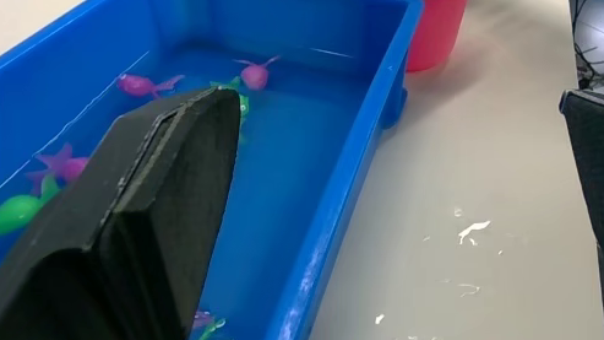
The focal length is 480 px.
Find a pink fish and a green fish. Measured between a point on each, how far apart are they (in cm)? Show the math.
Pink fish: pixel (137, 86), depth ≈ 31.2 cm
Green fish: pixel (17, 210), depth ≈ 23.2 cm
Difference in the image plane ≈ 7.1 cm
Depth difference = 31.2 − 23.2 = 8.0 cm
Straight-line distance = √(difference in the image plane² + depth difference²) = √(7.1² + 8.0²) = 10.7 cm
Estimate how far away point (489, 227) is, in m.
0.277
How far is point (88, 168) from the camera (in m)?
0.062
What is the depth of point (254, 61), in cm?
35.9
